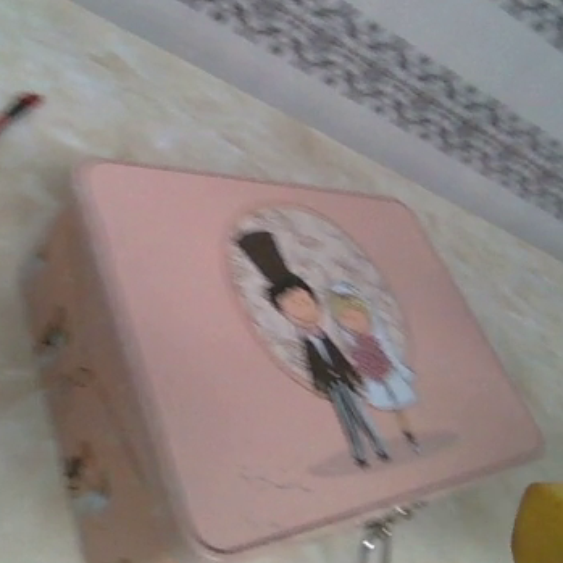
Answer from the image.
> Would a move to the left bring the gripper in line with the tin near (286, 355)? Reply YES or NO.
NO.
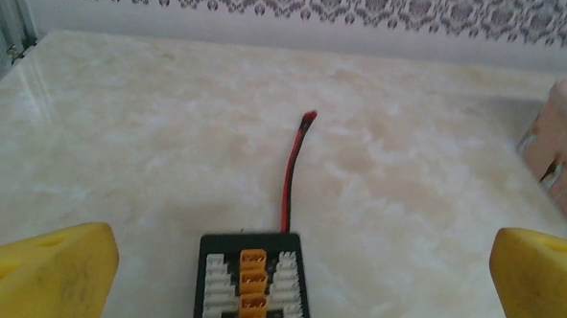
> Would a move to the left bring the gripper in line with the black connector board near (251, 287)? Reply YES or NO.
YES.
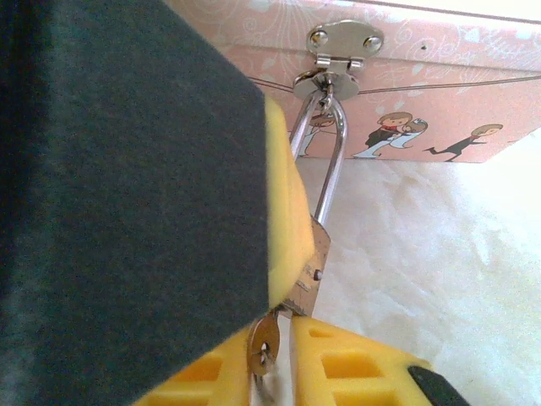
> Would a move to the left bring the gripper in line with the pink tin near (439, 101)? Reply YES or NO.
NO.
